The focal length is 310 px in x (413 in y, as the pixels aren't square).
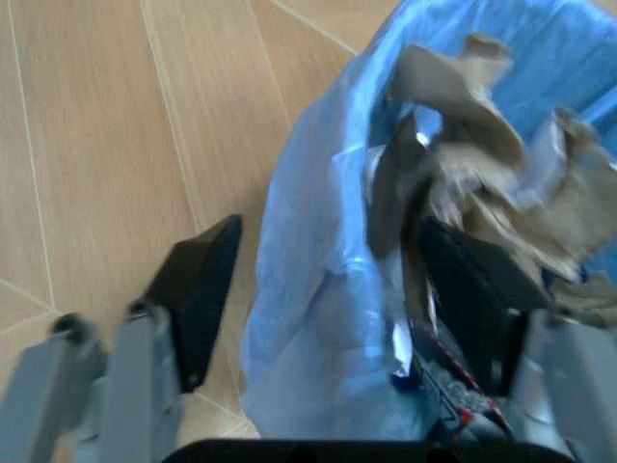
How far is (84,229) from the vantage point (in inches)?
13.53

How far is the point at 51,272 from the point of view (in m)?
0.33

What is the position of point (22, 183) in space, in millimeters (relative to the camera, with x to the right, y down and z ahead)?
(-314, -41, 345)

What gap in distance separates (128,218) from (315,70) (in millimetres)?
293

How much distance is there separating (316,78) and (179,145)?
205 mm

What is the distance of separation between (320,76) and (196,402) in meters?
0.36

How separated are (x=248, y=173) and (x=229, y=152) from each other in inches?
1.22

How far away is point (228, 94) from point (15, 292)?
0.29 meters

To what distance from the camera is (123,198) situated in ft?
1.18

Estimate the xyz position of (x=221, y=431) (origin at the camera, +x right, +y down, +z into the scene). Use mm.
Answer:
(-88, 155, 324)

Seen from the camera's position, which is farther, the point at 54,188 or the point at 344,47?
the point at 344,47

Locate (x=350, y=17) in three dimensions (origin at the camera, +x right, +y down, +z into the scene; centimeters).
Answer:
(7.2, -26.0, 50.2)

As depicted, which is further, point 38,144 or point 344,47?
point 344,47

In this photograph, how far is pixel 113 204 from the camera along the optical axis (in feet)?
1.17

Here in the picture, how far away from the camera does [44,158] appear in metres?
0.36

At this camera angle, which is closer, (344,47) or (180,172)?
(180,172)

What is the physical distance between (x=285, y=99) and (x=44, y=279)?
322mm

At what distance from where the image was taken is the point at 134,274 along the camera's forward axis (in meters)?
0.34

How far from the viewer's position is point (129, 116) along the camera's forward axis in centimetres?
38.8

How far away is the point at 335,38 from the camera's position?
48.3cm

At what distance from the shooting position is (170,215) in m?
0.37
